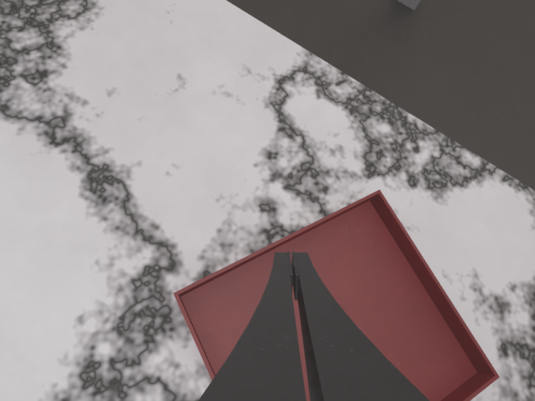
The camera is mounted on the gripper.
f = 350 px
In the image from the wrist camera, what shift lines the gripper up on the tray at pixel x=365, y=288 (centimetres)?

Right: 6.9 cm; down: 6.9 cm.

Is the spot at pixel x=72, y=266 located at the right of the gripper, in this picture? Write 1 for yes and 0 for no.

0

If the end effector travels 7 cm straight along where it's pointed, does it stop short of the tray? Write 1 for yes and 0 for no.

1

